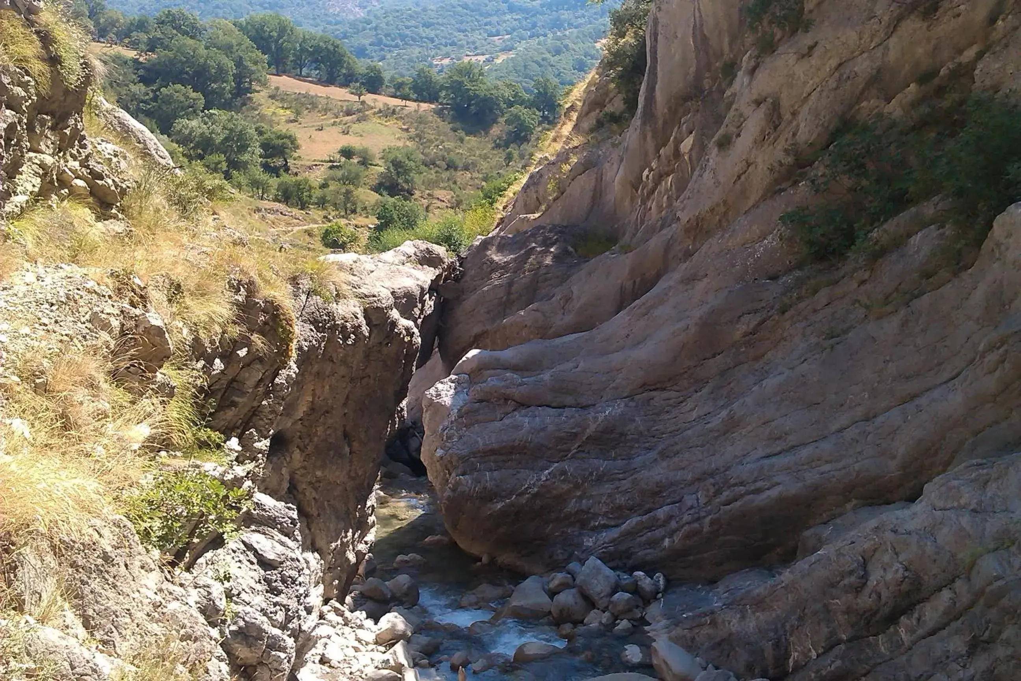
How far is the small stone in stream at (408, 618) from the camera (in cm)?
1063.3
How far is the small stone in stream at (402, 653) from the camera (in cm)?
873.4
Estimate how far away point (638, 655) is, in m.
9.02
